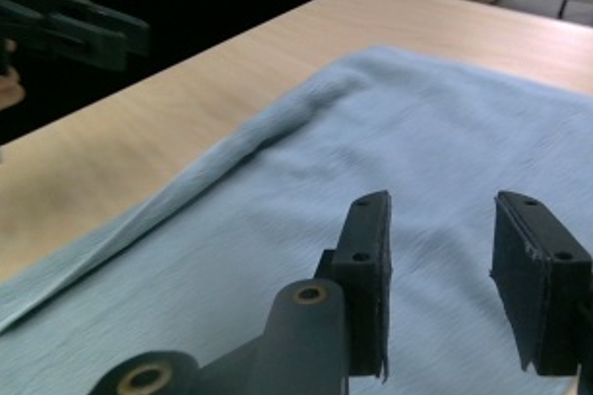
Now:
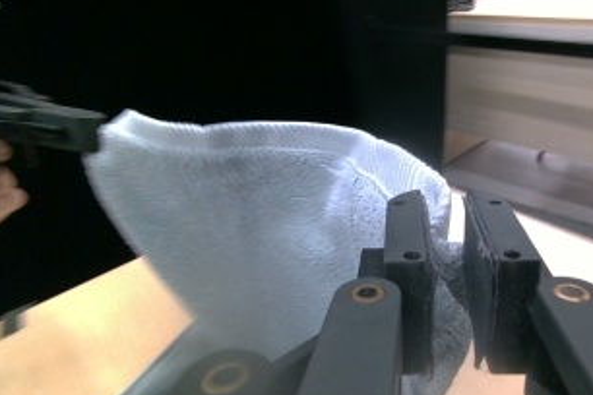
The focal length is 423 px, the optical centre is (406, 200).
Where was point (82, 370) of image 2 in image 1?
[69, 197]
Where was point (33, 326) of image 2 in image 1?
[12, 162]
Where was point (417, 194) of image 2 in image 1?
moved
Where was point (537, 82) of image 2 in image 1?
out of view
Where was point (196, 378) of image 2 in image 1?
on the gripper
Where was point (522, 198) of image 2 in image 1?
hidden
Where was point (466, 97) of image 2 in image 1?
out of view
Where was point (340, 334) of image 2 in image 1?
on the gripper
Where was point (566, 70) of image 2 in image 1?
out of view
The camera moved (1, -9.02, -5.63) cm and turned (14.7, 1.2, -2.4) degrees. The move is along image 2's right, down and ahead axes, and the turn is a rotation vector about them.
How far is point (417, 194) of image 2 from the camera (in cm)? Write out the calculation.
Same point in image 1: it moved, so can't triangulate
Depth by eye ≈ 11.4 cm
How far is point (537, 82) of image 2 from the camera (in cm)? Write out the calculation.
Same point in image 1: out of view, so can't triangulate
Depth by eye ≈ 154.1 cm
